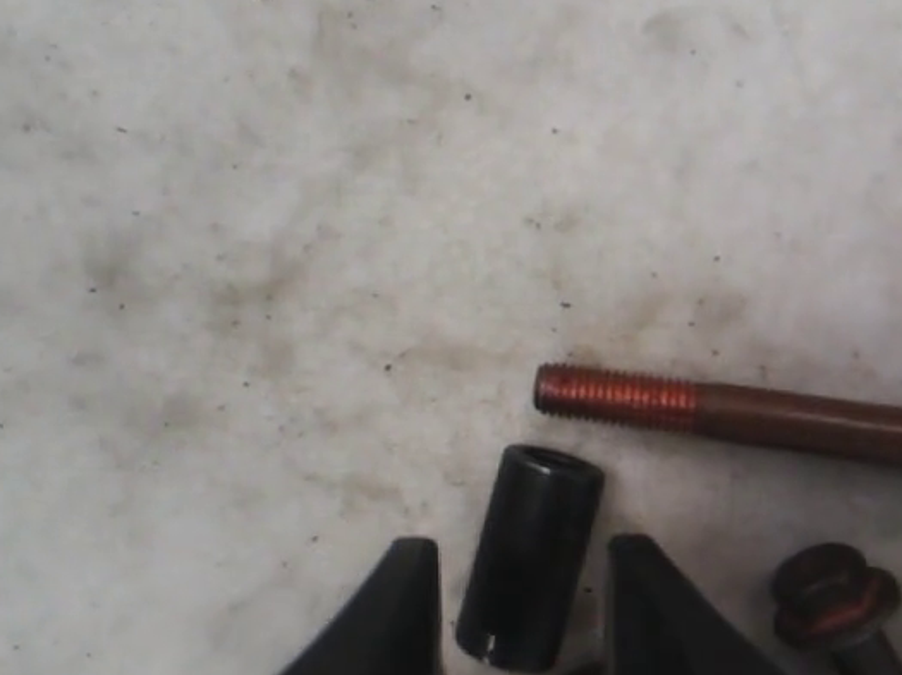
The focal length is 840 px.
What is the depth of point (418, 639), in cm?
9.6
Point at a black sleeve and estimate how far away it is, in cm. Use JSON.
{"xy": [540, 505], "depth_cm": 13.3}
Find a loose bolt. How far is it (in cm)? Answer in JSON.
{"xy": [780, 421], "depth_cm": 13.4}
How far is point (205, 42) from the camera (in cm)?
14.9
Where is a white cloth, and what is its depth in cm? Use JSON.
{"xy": [229, 246], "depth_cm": 15.0}
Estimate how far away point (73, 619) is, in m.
0.156
